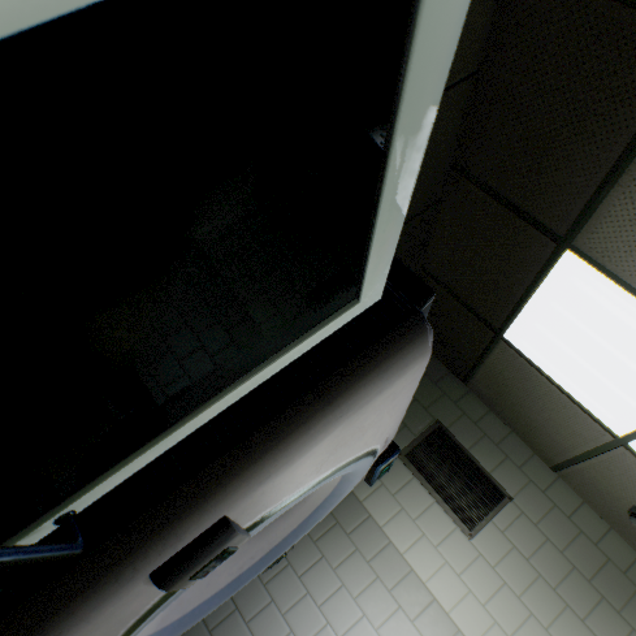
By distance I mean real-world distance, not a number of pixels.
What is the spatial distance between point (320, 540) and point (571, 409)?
2.15 m

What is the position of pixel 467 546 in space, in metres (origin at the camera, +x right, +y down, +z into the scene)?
(1.19, 1.84, 3.24)

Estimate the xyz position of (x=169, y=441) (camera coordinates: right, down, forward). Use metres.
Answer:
(-0.38, 0.32, 1.05)

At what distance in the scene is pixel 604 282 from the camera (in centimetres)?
215

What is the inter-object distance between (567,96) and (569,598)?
3.39 meters

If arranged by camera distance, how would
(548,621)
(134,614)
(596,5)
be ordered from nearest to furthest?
(134,614), (596,5), (548,621)

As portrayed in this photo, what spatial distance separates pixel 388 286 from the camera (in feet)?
5.09

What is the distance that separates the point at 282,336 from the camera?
3.49 feet

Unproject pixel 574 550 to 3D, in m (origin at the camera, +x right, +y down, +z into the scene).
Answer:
(2.02, 1.84, 3.20)

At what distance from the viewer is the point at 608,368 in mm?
2425

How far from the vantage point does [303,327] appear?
111 cm

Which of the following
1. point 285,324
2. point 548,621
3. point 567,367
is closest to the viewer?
point 285,324

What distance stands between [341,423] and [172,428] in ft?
1.85

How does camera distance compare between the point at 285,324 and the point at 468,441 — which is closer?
the point at 285,324

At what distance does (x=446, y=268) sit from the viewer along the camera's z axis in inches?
124

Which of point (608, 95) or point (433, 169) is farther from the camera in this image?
point (433, 169)

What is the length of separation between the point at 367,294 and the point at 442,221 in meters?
1.96

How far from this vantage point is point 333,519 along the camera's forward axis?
338cm

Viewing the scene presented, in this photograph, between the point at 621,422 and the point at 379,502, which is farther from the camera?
the point at 379,502

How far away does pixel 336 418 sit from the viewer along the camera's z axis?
1.34 m

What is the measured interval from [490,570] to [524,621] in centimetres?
38

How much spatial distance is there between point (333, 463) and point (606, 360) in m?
1.83

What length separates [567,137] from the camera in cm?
192
